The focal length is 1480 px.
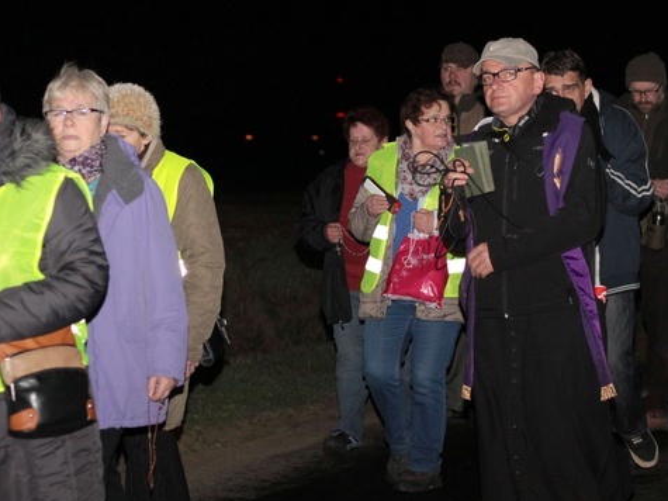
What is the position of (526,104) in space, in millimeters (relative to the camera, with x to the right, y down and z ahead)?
(847, -640, 6492)

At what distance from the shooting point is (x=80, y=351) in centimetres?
520

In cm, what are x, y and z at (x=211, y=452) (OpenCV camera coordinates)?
(-76, 125, 917)

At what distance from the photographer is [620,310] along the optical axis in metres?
8.43

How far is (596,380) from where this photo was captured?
21.3 ft

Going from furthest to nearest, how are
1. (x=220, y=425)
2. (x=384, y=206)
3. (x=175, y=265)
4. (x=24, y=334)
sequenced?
(x=220, y=425)
(x=384, y=206)
(x=175, y=265)
(x=24, y=334)

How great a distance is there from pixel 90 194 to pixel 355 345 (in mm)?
3827

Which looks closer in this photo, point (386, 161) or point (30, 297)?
point (30, 297)

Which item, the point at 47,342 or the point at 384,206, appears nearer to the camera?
the point at 47,342

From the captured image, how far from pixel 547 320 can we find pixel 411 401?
2322 millimetres

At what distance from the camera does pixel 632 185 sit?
7.98 meters

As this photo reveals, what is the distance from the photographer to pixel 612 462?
21.5 feet

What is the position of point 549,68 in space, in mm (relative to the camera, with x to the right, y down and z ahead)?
(1186, -1004, 8133)

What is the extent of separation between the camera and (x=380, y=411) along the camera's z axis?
27.4ft

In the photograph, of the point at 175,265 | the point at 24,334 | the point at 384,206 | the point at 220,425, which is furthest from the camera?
the point at 220,425

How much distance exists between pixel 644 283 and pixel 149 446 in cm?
466

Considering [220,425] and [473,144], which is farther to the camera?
[220,425]

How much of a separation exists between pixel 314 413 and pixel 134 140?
4518 mm

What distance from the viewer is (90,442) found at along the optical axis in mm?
5093

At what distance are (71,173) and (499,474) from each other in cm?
247

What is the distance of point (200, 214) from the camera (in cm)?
653

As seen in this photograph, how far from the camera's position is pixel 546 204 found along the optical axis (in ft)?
21.0

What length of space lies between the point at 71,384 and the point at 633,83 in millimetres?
5532
